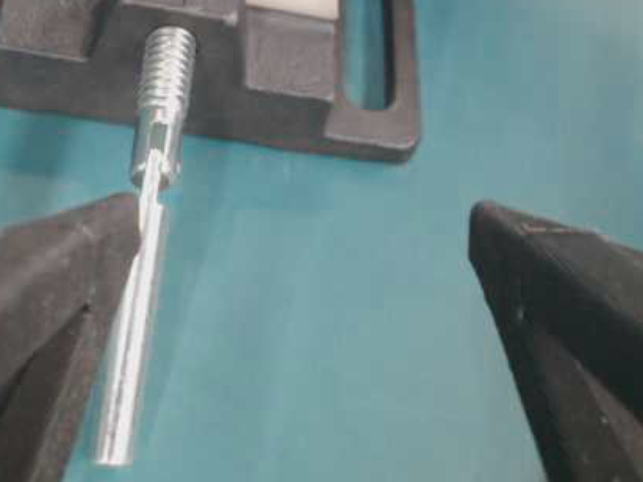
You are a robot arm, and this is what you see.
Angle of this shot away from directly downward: 34 deg
